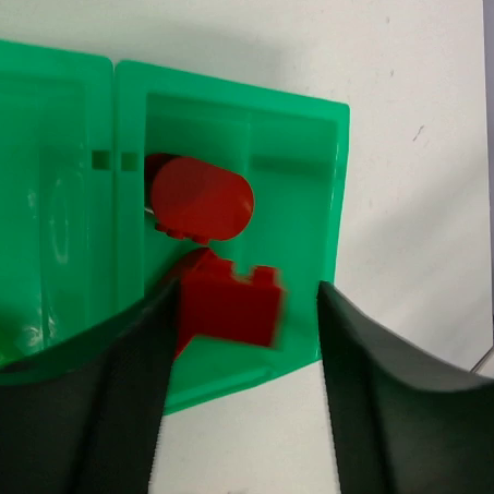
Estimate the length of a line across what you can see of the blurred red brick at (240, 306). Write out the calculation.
Physical size ≈ 3.4 cm
Edges: (180, 302), (282, 310)
Apparent size = √((282 − 180)² + (310 − 302)²) = 102 px
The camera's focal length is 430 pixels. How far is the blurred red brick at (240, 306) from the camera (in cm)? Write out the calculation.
Depth = focal length × physical size ÷ apparent size = 430 × 3.4 ÷ 102 = 14.3 cm
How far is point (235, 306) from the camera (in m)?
0.14
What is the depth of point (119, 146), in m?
0.15
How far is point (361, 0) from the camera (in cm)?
30.6
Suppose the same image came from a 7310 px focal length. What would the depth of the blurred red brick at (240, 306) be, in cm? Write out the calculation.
Depth = focal length × physical size ÷ apparent size = 7310 × 3.4 ÷ 102 = 243.7 cm
